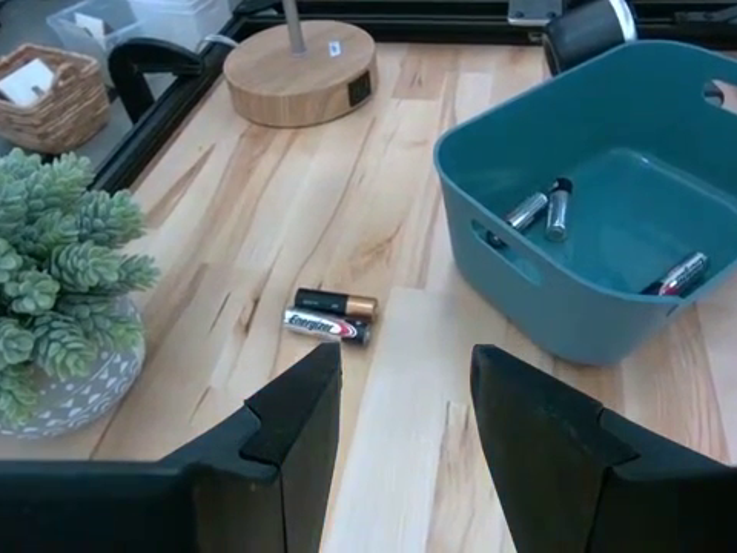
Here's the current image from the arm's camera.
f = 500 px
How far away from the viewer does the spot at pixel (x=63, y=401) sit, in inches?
9.0 inches.
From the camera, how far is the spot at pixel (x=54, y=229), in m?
0.205 metres.
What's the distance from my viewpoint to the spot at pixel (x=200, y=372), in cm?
27.8 centimetres.
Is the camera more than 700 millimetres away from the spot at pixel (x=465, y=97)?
No.
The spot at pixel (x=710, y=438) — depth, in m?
0.232 metres.
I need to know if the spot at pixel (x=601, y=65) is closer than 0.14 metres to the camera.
No.
